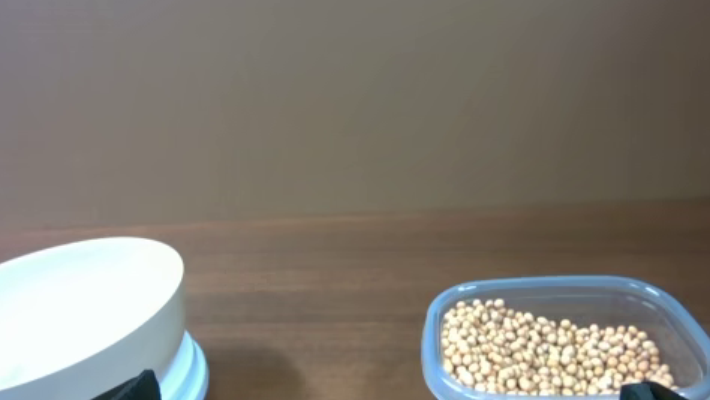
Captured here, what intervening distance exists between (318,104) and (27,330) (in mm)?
365

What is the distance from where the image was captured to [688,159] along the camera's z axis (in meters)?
0.562

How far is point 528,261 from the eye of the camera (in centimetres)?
48.5

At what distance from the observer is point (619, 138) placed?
1.847 feet

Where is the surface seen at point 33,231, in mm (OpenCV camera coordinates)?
(-444, 45, 708)

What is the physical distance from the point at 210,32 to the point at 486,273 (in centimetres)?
40.7

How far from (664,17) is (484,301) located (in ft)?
1.332

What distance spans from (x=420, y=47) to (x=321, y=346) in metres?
0.346

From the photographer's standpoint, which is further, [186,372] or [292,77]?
[292,77]

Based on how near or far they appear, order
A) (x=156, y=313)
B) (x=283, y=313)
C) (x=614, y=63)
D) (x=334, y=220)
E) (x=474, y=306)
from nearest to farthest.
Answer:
(x=156, y=313) → (x=474, y=306) → (x=283, y=313) → (x=614, y=63) → (x=334, y=220)

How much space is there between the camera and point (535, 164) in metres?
0.589

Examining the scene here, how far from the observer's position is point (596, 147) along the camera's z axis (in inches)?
22.50

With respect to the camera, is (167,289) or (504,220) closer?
(167,289)

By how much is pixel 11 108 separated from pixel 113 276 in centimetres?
39.2

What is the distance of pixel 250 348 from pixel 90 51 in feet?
1.371

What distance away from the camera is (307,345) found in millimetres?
404

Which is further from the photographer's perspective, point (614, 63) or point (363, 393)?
point (614, 63)

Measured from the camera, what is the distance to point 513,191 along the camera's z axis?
1.991 ft

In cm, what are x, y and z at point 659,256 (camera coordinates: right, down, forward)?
(30.7, 5.7, 46.1)

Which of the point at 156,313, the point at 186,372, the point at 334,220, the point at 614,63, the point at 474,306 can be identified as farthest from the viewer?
the point at 334,220

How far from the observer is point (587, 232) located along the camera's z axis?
20.64 inches

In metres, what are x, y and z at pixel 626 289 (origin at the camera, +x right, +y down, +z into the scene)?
(0.180, 0.059, 0.304)

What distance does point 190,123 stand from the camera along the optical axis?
624mm
